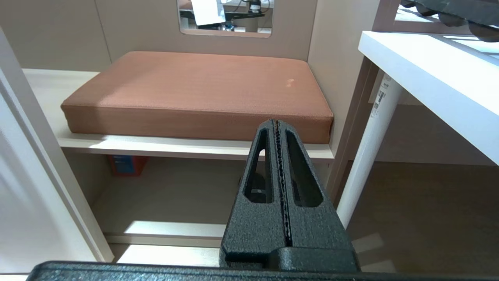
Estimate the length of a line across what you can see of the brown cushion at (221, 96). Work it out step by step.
Real size: about 64.4 cm
Opposite edges: (76, 90), (326, 102)
Apparent size = sqrt((326 - 76)^2 + (102 - 90)^2) = 250 px
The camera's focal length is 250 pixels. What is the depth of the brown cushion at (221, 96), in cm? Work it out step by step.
Distance from the camera = focal length * real size / apparent size = 250 * 64.4 / 250 = 64.4 cm
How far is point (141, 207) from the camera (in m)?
0.87
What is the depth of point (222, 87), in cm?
69.6
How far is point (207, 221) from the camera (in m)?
0.85
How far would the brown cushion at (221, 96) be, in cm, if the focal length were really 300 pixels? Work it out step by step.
Distance from the camera = focal length * real size / apparent size = 300 * 64.4 / 250 = 77.3 cm
